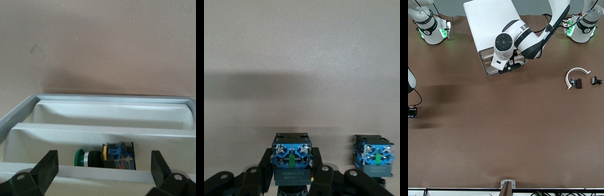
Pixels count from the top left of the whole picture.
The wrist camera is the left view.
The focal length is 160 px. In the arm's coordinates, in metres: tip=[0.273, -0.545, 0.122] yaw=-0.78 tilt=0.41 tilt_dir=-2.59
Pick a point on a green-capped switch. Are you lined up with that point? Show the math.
Green-capped switch: at (105, 157)
Where the gripper would land: (104, 159)
Gap right in the image ≈ -0.004 m
Gap up in the image ≈ -0.020 m
Image right, in the arm's axes = (cos(yaw), sin(yaw)) = (cos(-0.78), sin(-0.78)) = (0.711, -0.703)
Image up, in the arm's axes = (-sin(yaw), cos(yaw)) = (0.703, 0.711)
Move = gap right * image right + gap up * image up = -0.004 * (0.711, -0.703) + (-0.020) * (0.703, 0.711) = (-0.017, -0.011) m
New position = tip + move = (0.273, -0.545) + (-0.017, -0.011) = (0.256, -0.556) m
Distance to move = sqrt((-0.017)^2 + (-0.011)^2) = 0.02025 m
Lined up (within 0.02 m)? 0.02025 >= 0.02, so no
